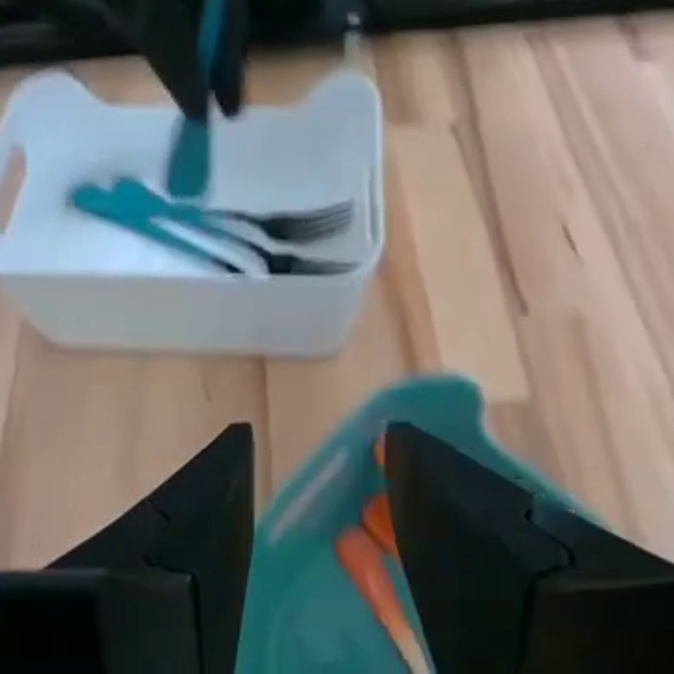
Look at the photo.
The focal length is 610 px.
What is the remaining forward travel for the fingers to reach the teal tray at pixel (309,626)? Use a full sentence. Measured along the approach axis, the fingertips are short of the teal tray at pixel (309,626) by 9.9 centimeters.
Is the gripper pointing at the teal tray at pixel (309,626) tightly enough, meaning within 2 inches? No.
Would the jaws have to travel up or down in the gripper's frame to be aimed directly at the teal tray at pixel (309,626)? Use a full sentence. For pointing at the teal tray at pixel (309,626), the required vertical shift in the gripper's own frame is down.
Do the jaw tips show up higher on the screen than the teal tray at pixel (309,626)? Yes.
